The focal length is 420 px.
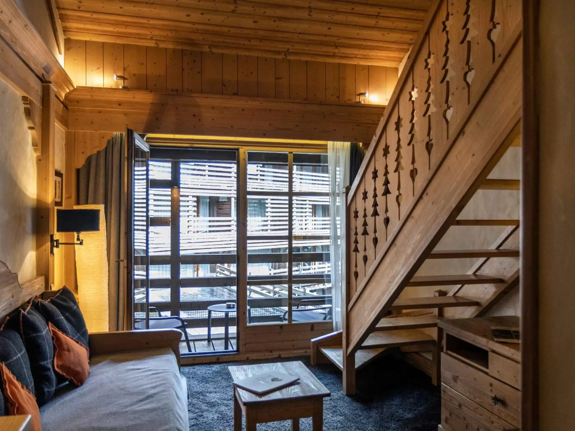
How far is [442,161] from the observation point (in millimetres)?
2244

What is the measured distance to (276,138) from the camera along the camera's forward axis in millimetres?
4380

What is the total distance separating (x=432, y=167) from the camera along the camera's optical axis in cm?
231

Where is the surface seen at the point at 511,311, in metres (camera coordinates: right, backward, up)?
(1.52, -2.81, -0.65)

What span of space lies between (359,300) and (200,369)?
6.08ft

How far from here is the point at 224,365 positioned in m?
4.31

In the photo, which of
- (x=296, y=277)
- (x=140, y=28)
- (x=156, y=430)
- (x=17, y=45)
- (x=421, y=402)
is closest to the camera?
(x=156, y=430)

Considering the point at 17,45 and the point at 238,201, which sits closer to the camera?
the point at 17,45

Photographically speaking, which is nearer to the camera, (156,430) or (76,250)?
(156,430)

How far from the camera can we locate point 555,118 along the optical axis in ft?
2.31

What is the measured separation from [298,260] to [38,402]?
2.90 m

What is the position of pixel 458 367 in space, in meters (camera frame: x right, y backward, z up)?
(1.03, -2.52, -0.92)

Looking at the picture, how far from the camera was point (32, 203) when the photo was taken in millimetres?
3043

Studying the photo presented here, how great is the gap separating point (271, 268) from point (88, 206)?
6.61 feet

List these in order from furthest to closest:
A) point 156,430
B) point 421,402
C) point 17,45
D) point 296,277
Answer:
point 296,277 > point 421,402 > point 17,45 > point 156,430

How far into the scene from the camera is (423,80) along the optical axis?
7.90ft

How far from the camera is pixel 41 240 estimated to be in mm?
3131

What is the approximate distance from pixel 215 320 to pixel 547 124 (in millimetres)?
4926

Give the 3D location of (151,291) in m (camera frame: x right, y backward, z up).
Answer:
(-1.59, -4.99, -0.89)

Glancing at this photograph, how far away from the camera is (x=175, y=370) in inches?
114

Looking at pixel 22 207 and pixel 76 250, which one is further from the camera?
pixel 76 250

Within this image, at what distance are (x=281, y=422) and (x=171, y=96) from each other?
9.97ft

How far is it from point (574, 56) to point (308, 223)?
4108 mm
